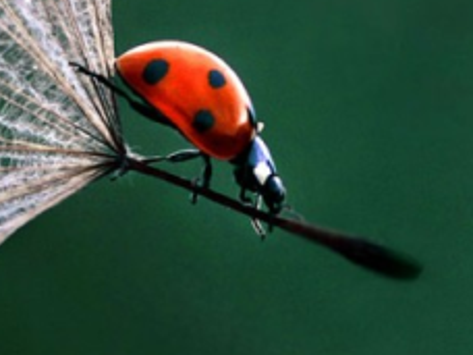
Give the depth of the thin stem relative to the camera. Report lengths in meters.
0.067 m
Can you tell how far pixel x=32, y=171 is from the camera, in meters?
0.080 m
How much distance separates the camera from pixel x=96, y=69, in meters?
0.082 m
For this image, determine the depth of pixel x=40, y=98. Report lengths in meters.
0.082 m
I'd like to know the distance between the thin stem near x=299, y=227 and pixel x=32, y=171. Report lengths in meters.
0.017 m
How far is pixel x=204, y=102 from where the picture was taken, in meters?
0.082 m
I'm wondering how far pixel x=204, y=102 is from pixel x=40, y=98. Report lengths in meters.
0.008 m
